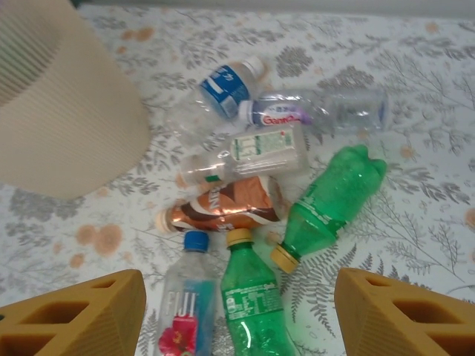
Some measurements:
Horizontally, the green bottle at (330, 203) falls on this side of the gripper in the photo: right
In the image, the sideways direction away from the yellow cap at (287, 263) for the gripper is left.
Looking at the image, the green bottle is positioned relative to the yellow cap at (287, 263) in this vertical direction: up.
